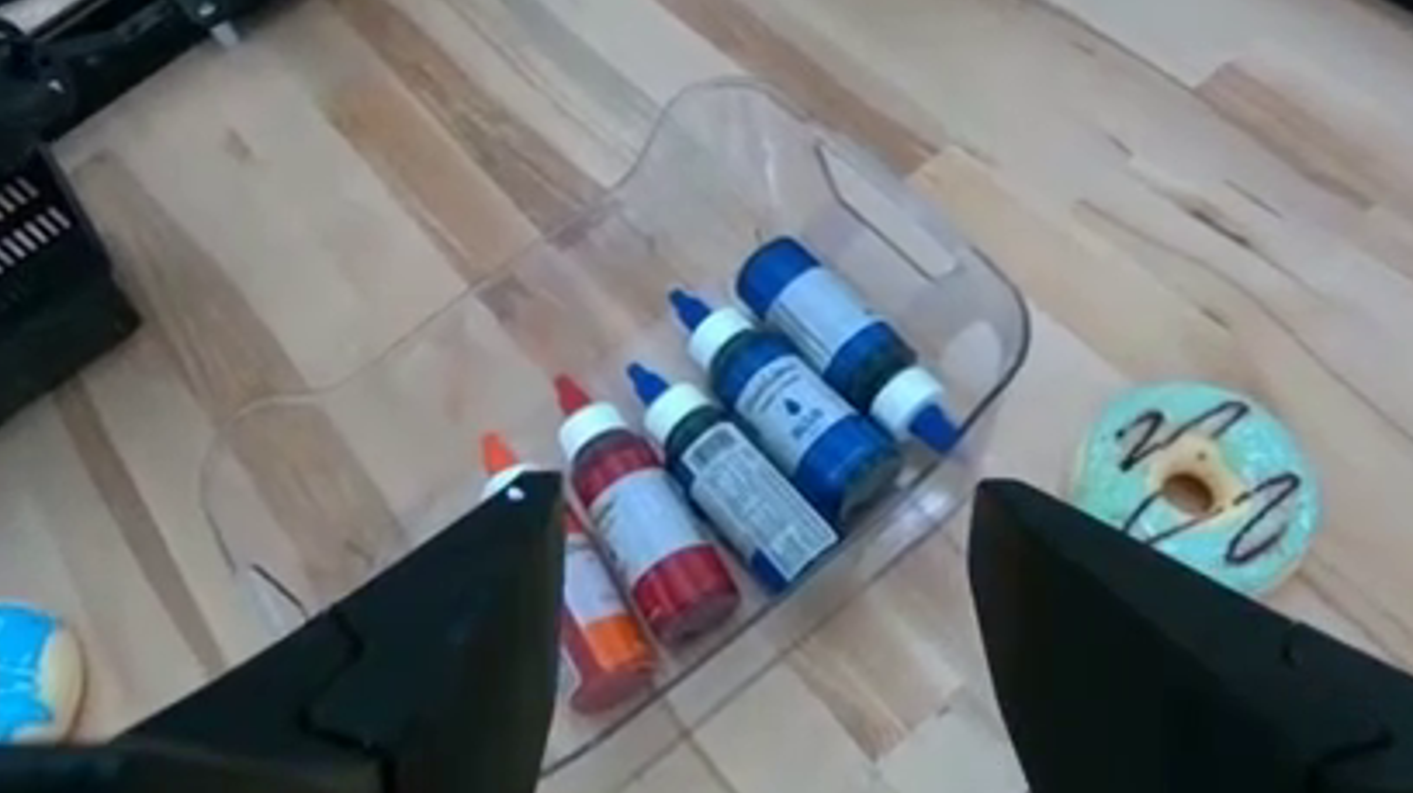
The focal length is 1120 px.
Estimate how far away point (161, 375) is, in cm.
55.3
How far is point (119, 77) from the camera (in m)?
0.66
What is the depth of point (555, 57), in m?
0.61
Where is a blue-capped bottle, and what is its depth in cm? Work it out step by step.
Location: (798, 296)
Edges: (753, 253), (954, 444)
Size in the image = √((954 - 753)² + (444 - 253)²) = 277 px
True size ≈ 11.4 cm
Depth = focal length · true size / size in the image = 1120 · 11.4 / 277 = 46.1 cm
